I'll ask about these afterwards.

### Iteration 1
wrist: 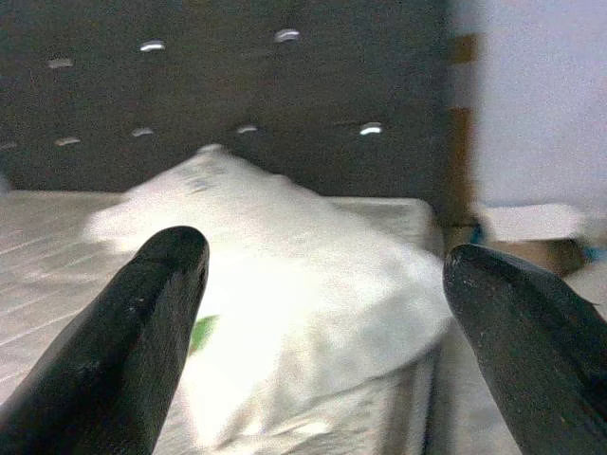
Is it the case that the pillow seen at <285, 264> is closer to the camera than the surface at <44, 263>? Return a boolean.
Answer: true
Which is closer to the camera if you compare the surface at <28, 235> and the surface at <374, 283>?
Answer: surface at <374, 283>
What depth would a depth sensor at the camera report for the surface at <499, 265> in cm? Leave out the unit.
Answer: 8.4
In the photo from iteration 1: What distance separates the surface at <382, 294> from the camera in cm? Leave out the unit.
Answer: 44.3
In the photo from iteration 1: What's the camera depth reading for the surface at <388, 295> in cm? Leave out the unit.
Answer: 44.5

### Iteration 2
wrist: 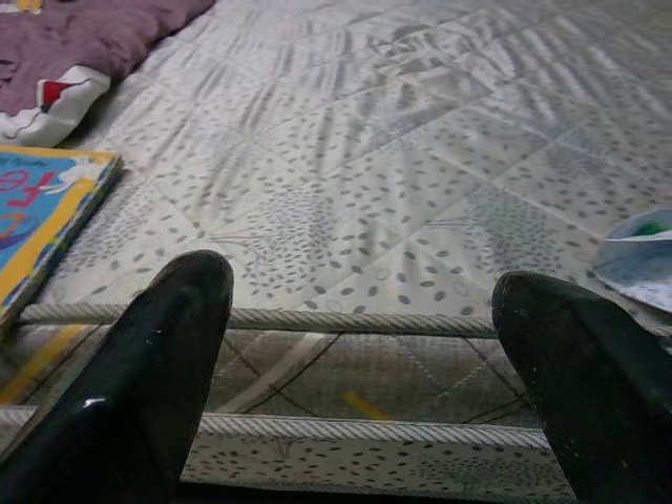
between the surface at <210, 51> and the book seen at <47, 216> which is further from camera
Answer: surface at <210, 51>
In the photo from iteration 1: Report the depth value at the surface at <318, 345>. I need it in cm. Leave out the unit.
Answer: 40.5
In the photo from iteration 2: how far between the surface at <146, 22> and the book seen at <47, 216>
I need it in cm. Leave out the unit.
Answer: 41.3
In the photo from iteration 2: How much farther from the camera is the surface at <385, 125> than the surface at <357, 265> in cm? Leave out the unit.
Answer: 13.3
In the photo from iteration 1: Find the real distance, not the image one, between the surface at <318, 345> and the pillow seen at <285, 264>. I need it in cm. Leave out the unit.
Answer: 10.2
